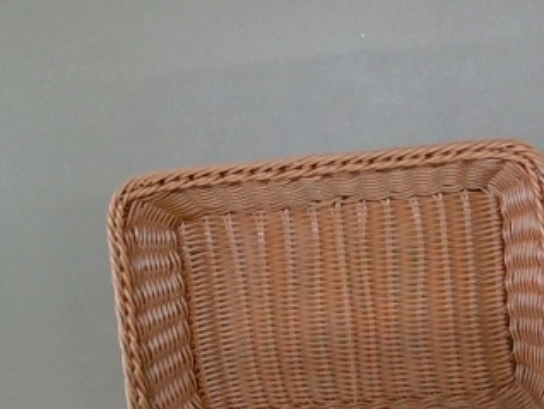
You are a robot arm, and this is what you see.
Range to point (317, 221)? Answer: 547 mm.
Range to point (130, 17)? Answer: 580 mm.
Range to point (479, 50)? Answer: 524 mm.
Range to point (159, 332)? Answer: 546 mm.
